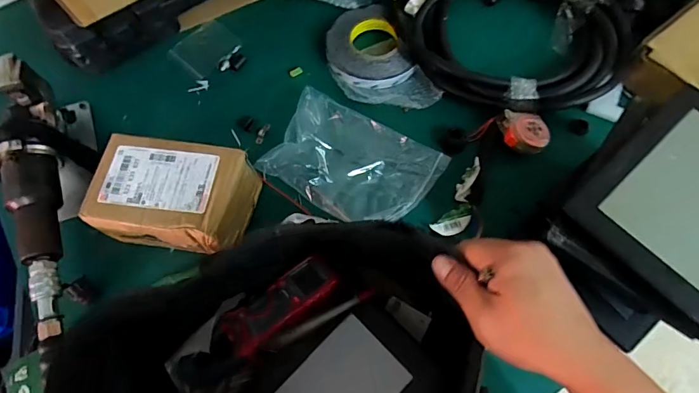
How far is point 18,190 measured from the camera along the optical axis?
0.50 m

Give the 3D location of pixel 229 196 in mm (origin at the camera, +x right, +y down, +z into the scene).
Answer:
(-140, 0, 483)

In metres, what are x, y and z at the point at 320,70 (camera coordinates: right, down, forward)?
(-0.047, -0.199, 0.656)

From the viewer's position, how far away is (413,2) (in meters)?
0.66

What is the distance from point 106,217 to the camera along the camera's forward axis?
47.8cm

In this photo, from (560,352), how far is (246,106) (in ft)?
1.76

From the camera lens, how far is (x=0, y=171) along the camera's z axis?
503 mm

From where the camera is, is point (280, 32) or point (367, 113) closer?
point (367, 113)

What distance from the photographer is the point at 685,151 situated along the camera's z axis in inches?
17.57

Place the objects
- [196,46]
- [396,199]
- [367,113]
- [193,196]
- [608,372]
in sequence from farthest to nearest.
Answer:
[196,46], [367,113], [396,199], [193,196], [608,372]

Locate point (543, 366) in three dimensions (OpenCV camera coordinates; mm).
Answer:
(125, 110, 269)

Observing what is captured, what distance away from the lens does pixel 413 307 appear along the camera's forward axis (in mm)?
472

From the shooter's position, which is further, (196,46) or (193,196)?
(196,46)

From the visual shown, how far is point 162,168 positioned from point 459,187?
0.38m

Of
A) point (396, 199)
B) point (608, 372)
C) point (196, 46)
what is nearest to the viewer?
point (608, 372)

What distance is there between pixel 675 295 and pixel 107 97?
30.14 inches

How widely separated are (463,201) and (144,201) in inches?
15.72

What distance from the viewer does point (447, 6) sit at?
661mm

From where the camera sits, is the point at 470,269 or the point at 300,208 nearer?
the point at 470,269

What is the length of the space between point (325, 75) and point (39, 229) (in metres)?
0.43

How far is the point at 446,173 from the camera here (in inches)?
22.58

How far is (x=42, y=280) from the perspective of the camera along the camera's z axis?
0.47 meters

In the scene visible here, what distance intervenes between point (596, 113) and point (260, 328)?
1.813 feet
